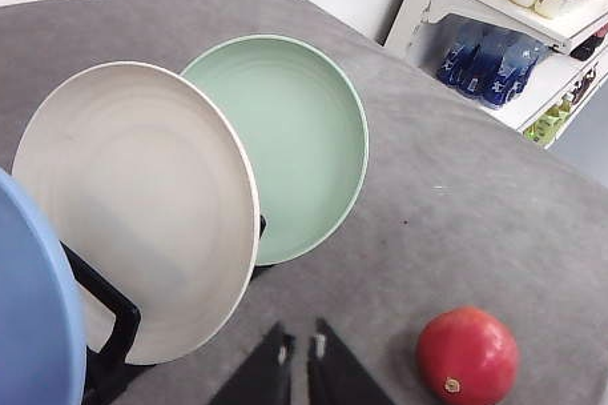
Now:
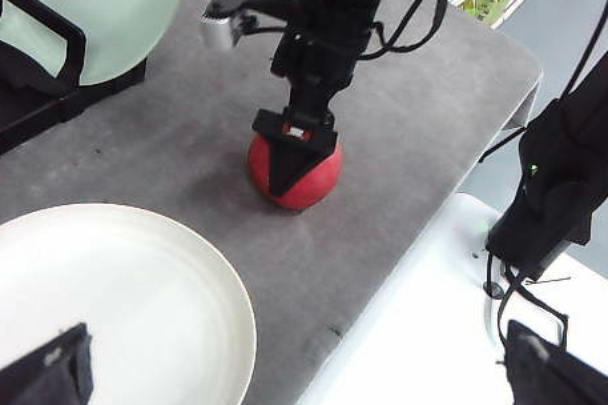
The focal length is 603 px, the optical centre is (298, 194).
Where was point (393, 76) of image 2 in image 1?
[521, 242]
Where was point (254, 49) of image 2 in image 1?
[389, 210]
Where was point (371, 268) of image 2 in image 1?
out of view
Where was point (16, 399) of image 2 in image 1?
on the gripper
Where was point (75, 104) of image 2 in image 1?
hidden
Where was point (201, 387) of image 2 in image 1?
out of view
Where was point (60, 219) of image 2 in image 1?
out of view
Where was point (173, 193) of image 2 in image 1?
hidden
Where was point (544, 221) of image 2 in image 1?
out of view
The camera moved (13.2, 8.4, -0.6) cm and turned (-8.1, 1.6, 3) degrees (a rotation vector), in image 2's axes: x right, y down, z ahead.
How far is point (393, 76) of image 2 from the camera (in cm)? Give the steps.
In image 1: (521, 242)
Lens distortion: small
Without the rotation = (521, 242) rotated by (8.1, -1.6, -3) degrees = (502, 145)
Shift in x = 502 - 393 = 109 px
Pixels from centre = 502 - 298 = 204 px
Depth = (focal length · move right - pixels from centre · move ahead) / shift = (603 · 13.2 - 204 · (-0.6)) / 109 = (7959.6 - (-122.4)) / 109 = 8082 / 109 = 74.1 cm
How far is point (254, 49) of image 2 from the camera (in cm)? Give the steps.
In image 1: (389, 210)
Lens distortion: small
Without the rotation = (389, 210) rotated by (8.1, -1.6, -3) degrees = (371, 120)
Shift in x = 371 - 254 = 117 px
Pixels from centre = 371 - 298 = 73 px
Depth = (focal length · move right - pixels from centre · move ahead) / shift = (603 · 13.2 - 73 · (-0.6)) / 117 = (7959.6 - (-43.8)) / 117 = 8003.4 / 117 = 68.4 cm
